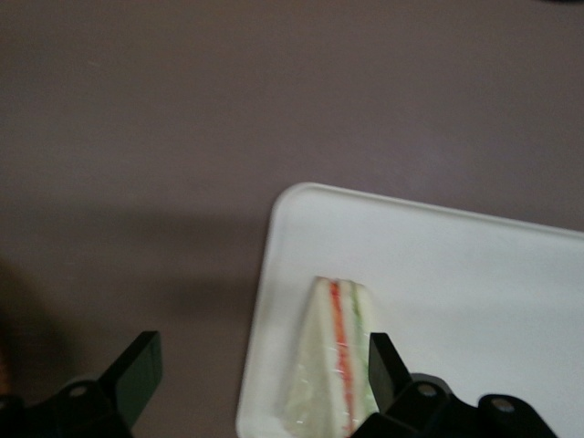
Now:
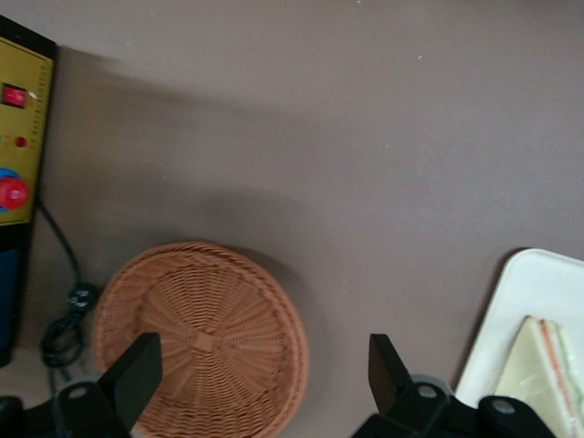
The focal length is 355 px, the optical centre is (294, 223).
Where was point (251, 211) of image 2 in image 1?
out of view
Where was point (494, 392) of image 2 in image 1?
[288, 386]
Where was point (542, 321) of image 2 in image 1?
[335, 282]
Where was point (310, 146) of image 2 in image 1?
out of view
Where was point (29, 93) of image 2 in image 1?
out of view
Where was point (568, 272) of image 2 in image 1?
[356, 210]
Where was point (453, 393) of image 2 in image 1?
[239, 396]
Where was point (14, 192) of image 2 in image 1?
out of view
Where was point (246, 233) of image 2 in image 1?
out of view
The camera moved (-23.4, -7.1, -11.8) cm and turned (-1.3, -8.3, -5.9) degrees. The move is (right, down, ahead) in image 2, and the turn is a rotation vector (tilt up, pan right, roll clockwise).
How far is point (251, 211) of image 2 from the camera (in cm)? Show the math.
Same point in image 1: out of view, so can't triangulate
Depth by eye ≈ 48.1 cm
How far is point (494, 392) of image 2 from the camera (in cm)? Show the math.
Same point in image 1: (288, 386)
Lens distortion: small
Corrected for the turn = (288, 386) rotated by (1.3, 8.3, 5.9) degrees = (323, 378)
Parallax in x = 323 - 494 = -171 px
Pixels from centre = 323 - 294 = 29 px
Depth = (focal length * move right - pixels from centre * move ahead) / parallax = (355 * (-23.4) - 29 * (-11.8)) / (-171) = (-8307 - (-342.2)) / (-171) = -7964.8 / (-171) = 46.6 cm
